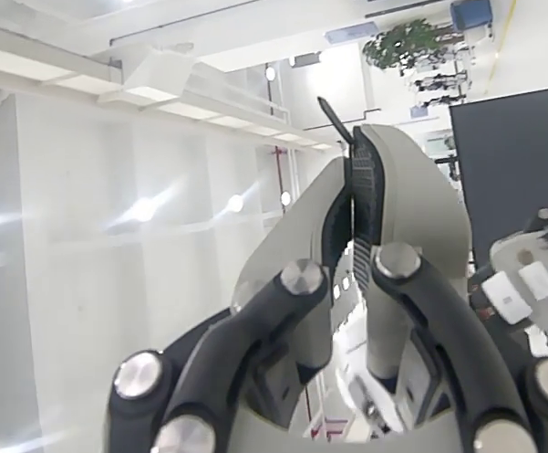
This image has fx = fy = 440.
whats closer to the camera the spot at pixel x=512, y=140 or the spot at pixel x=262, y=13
It looks like the spot at pixel x=512, y=140 is nearer.
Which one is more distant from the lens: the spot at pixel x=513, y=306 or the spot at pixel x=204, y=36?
I'd go with the spot at pixel x=204, y=36.
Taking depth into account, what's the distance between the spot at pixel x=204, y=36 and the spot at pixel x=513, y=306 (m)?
The distance is about 5.34 m.
